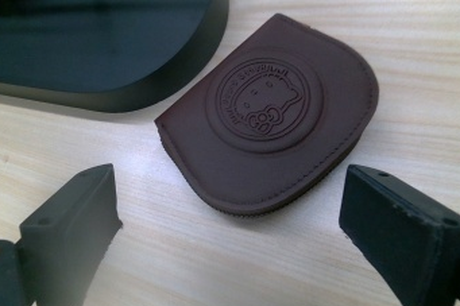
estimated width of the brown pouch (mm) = 106
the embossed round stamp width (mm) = 58
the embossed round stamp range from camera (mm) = 151
